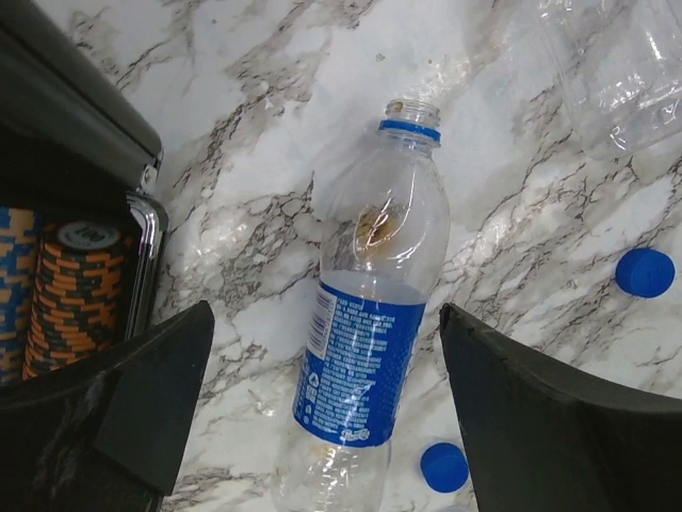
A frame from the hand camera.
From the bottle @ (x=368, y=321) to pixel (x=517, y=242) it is 118 mm.
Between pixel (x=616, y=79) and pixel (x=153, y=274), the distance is 280 mm.
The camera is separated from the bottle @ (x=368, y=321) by 193 mm.
